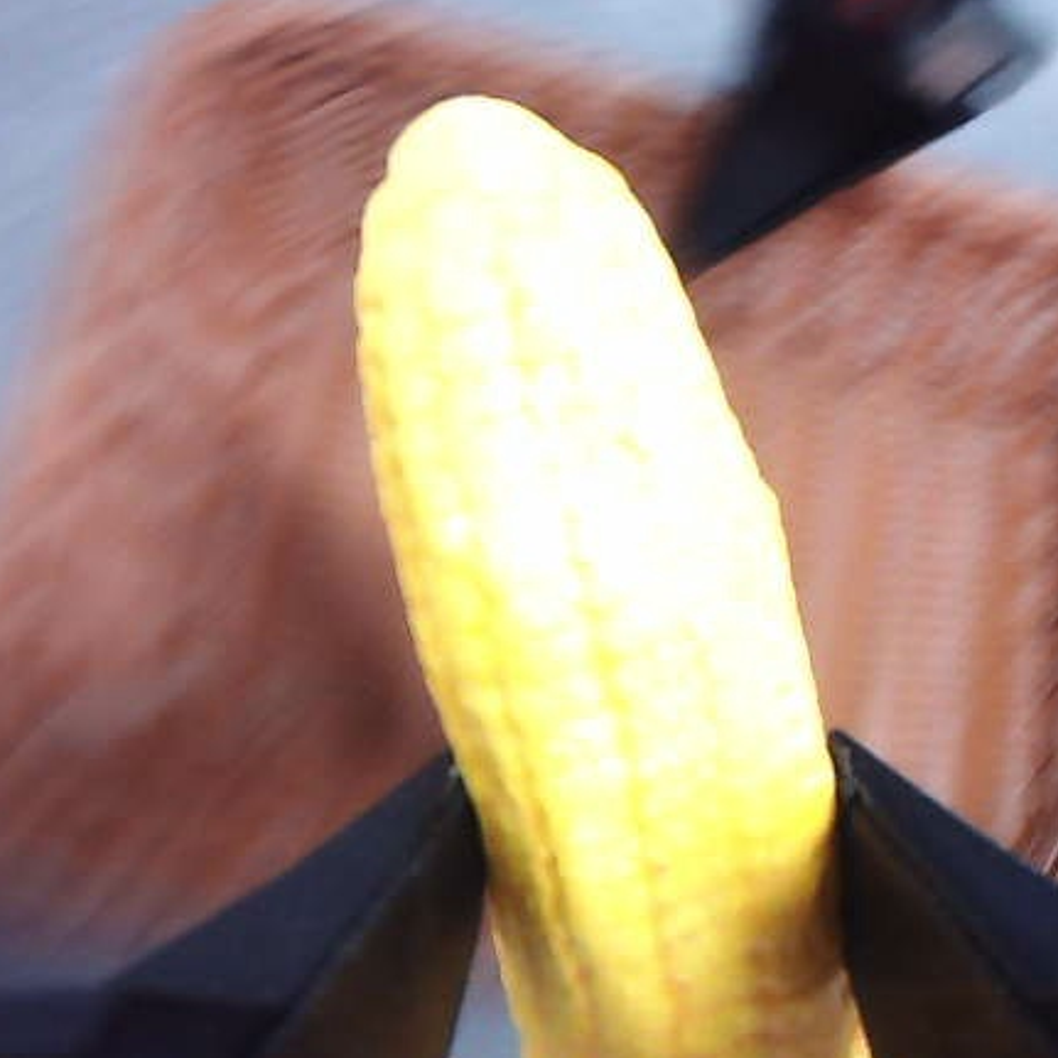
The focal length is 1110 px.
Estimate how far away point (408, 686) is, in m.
0.289
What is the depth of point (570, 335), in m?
0.097
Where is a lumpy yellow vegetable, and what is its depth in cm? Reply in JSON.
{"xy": [590, 617], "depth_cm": 9.6}
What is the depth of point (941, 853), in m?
0.092
